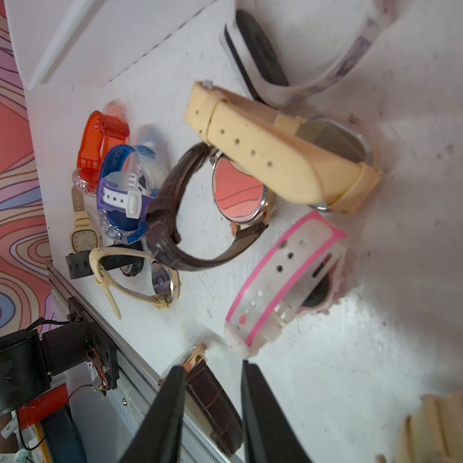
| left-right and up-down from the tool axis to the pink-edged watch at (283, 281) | right: 24 millimetres; up: 28 millimetres |
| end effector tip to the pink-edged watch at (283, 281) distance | 41 millimetres |
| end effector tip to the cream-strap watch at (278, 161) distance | 75 millimetres |
